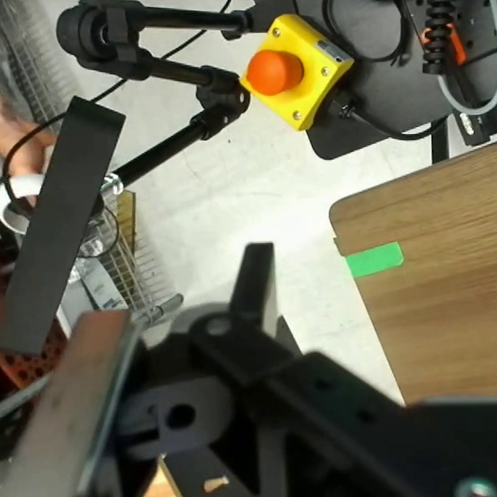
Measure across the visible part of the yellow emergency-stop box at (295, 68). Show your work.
Physical size ≈ 7.9 cm
Edges: (267, 105), (322, 35)
Size in pixels = √((322 − 267)² + (105 − 35)²) = 89 px
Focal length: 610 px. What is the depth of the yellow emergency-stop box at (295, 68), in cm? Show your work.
Distance from the camera = focal length × physical size / size in pixels = 610 × 7.9 / 89 = 54.1 cm
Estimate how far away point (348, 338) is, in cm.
149.4
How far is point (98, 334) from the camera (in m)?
0.109
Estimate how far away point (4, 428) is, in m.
1.290
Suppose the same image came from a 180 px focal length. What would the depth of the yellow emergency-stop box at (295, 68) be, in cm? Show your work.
Distance from the camera = focal length × physical size / size in pixels = 180 × 7.9 / 89 = 16.0 cm
